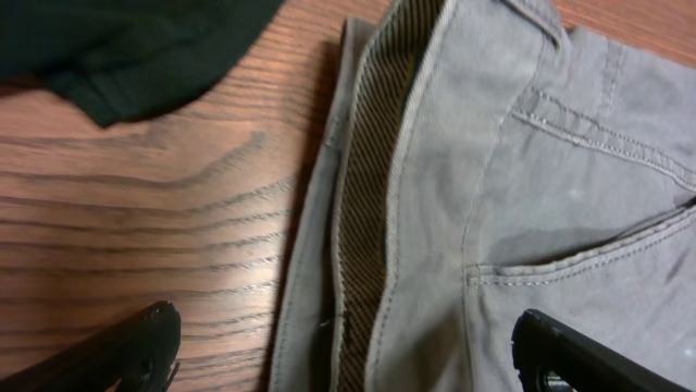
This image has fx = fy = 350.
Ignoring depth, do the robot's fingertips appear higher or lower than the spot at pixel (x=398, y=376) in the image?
higher
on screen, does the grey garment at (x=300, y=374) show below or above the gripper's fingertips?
below
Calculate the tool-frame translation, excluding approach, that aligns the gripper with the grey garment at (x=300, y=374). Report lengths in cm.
left: 1.7cm, then down: 4.0cm
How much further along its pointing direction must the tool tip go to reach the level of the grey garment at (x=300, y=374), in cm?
1.4cm
